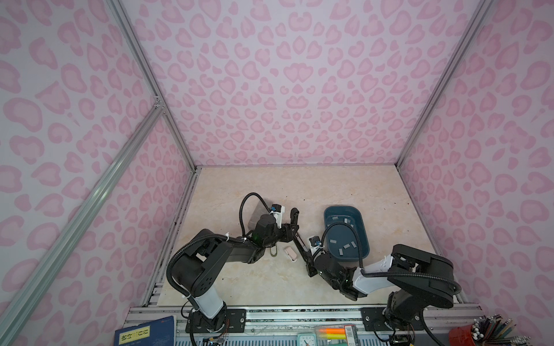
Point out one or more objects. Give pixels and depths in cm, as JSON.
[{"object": "red pen holder with pens", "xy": [494, 327], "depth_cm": 62.3}]
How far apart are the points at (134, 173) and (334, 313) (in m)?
0.90
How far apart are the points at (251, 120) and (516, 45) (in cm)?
95.1
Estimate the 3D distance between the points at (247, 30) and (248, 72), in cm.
14.6
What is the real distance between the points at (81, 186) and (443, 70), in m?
1.33
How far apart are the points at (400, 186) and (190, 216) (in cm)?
107.9
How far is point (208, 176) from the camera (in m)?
1.19
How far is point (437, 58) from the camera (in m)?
0.84
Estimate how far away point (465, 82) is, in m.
0.82
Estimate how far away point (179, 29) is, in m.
0.77
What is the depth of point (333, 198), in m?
1.09
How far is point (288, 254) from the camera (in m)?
0.88
